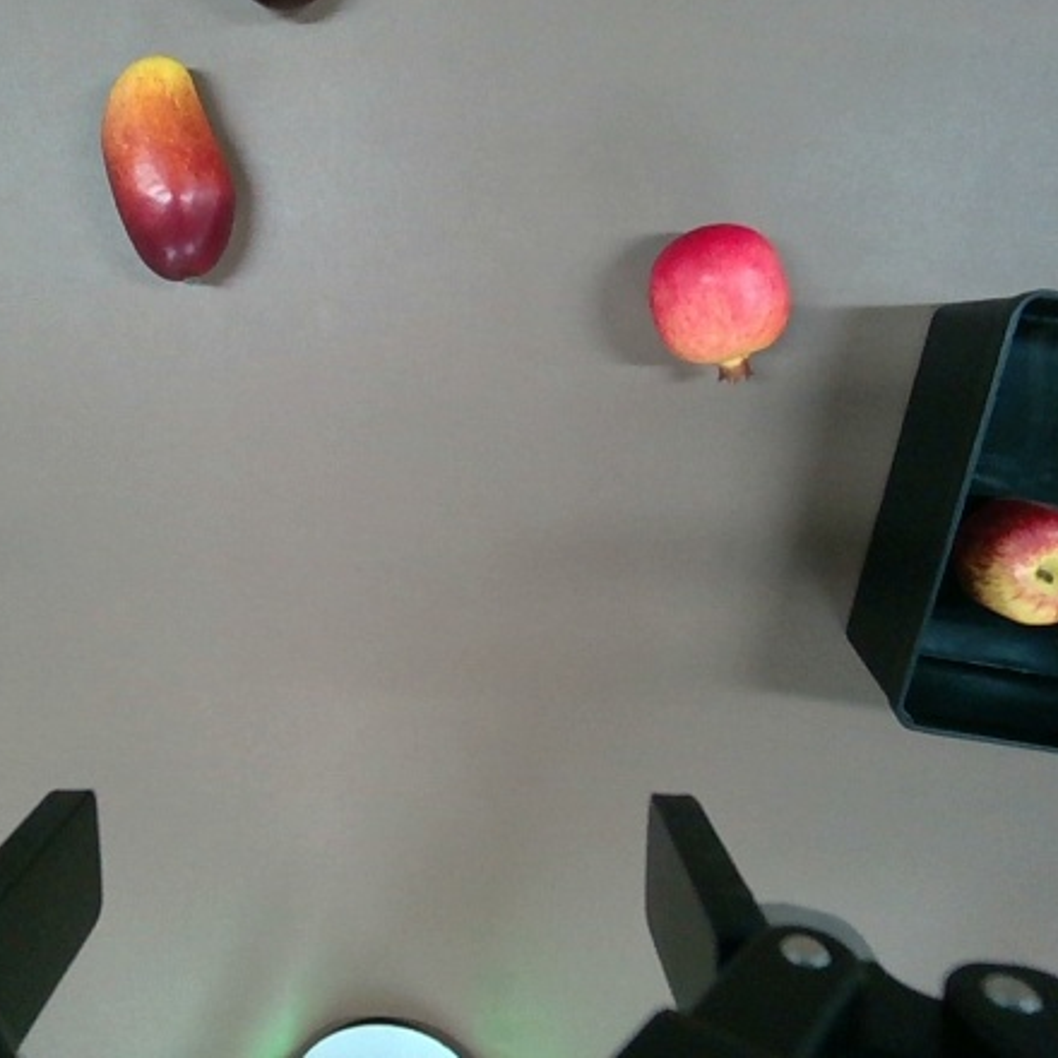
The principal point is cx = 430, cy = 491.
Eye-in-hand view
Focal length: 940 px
Tell me the coordinates of the pomegranate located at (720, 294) in the camera's frame of reference, where the axes are x right, y down, z forward, in cm.

(15.3, -10.4, 49.3)

What is the position of the apple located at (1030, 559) expressed in the camera frame? Axes: x right, y down, z forward. Answer in cm.

(33.7, 3.8, 51.9)

